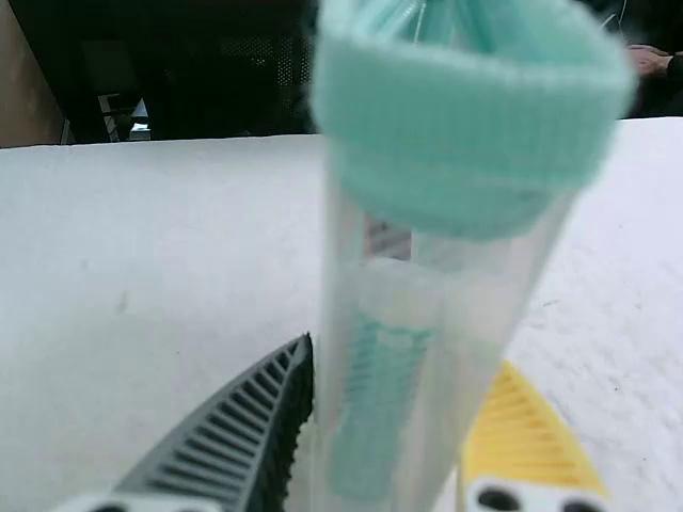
Need depth of the spot at pixel (158, 107) from the camera. Use a full sentence. Answer: From the viewpoint of this photo, the spot at pixel (158, 107) is 63.3 cm away.
Say whether the spot at pixel (147, 171) is located less than 30 cm from the camera that shot this. Answer: No
Between the spot at pixel (151, 354) and the spot at pixel (620, 187), what's closest to the camera? Use a full sentence. Answer: Looking at the spot at pixel (151, 354) and the spot at pixel (620, 187), what sits nearer the lens is the spot at pixel (151, 354).
Distance from the spot at pixel (215, 363) to the spot at pixel (648, 385)? Use a full sentence. Answer: The 3D distance between the spot at pixel (648, 385) and the spot at pixel (215, 363) comes to 25.9 cm.
